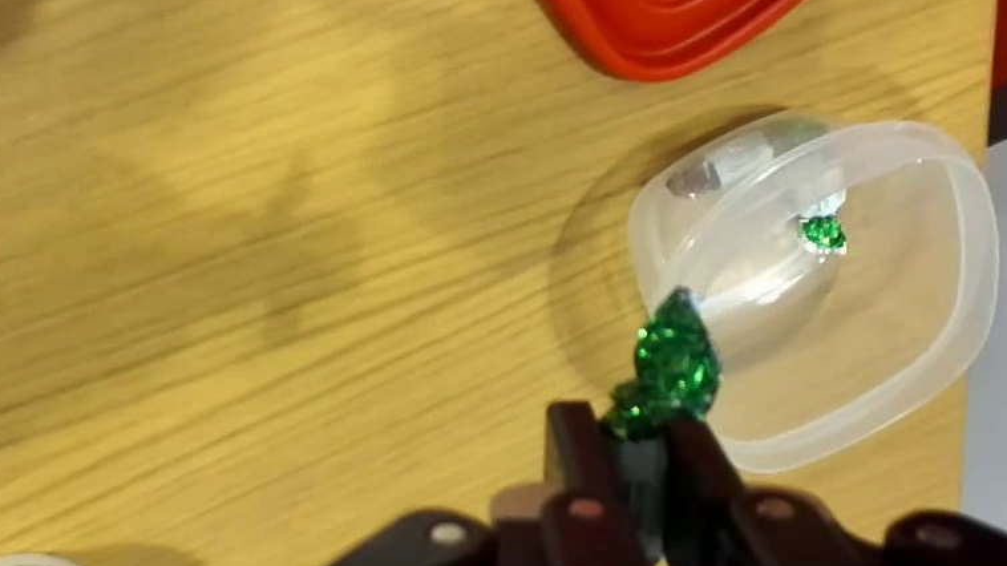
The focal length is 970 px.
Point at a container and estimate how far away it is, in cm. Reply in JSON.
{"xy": [846, 330], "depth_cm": 43.2}
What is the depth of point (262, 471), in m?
0.38
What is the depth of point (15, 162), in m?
0.29
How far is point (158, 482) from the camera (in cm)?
37.1
